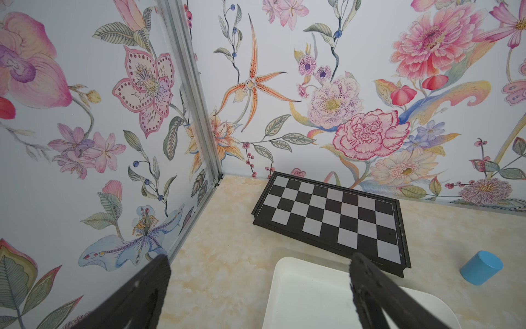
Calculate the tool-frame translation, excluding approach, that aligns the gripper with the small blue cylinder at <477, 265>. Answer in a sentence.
Move the gripper 36.8 centimeters to the right and 20.2 centimeters down.
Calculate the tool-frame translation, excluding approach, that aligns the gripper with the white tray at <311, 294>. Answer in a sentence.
Move the gripper 9.1 centimeters to the right and 26.3 centimeters down.
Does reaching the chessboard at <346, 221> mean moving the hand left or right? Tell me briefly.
Should be right.
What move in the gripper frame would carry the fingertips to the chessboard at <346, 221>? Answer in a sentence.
Measured from the fingertips in the gripper's own frame, the chessboard at <346, 221> lies 18.7 centimeters to the right, 20.5 centimeters down and 24.2 centimeters forward.
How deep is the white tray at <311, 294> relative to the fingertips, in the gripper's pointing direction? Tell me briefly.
About 13.3 centimeters, forward only.
